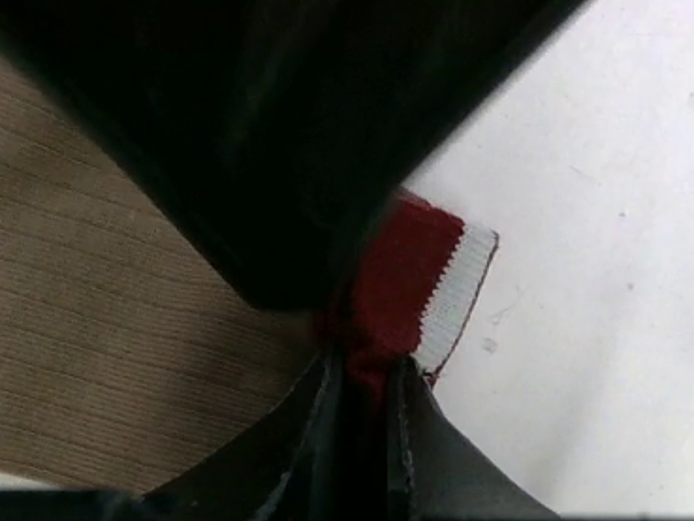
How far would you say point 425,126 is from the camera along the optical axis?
9.4 centimetres

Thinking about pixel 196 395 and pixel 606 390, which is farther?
pixel 606 390

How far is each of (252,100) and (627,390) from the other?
0.442ft

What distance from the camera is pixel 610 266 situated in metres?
0.187

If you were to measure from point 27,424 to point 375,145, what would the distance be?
0.288 ft

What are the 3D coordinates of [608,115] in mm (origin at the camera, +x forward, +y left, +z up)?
(196, -71, 39)

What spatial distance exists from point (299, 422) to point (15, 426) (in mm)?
64

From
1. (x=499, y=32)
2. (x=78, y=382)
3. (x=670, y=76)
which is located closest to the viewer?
(x=499, y=32)

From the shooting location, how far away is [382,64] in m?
0.087

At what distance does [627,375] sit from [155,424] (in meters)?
0.115

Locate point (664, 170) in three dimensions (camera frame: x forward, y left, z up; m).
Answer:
(0.199, -0.088, 0.025)

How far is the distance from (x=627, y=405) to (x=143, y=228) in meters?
0.123

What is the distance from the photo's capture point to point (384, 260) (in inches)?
5.69

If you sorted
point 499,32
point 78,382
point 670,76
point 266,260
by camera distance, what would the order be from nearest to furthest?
point 499,32
point 266,260
point 78,382
point 670,76

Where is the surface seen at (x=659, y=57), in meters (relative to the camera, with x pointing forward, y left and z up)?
(0.206, -0.090, 0.058)

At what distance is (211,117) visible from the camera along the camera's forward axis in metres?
0.089

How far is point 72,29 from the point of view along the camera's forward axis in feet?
0.262

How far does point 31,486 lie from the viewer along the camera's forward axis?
137 millimetres

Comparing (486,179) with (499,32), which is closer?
(499,32)

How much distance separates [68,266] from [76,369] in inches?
0.78

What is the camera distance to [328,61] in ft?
0.281

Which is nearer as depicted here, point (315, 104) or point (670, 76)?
point (315, 104)

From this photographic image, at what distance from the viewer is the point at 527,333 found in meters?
0.176
